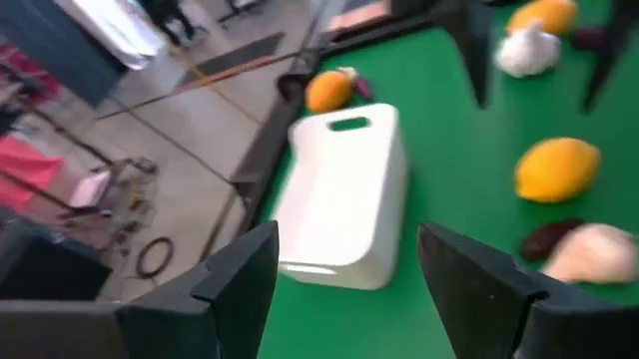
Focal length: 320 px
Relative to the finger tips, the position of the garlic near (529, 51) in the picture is higher.
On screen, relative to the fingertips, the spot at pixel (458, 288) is lower.
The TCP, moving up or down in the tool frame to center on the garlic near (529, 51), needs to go 2.8 in up.
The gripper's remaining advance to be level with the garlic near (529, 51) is 11.9 in.
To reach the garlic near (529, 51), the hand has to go right.
